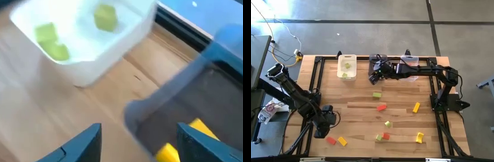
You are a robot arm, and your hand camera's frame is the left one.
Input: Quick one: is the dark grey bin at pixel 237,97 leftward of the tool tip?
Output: No.
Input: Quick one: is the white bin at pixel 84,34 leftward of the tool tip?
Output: Yes.
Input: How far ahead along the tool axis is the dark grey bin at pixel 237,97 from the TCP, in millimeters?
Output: 179
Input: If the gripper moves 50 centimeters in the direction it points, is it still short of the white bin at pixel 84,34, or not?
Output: No.
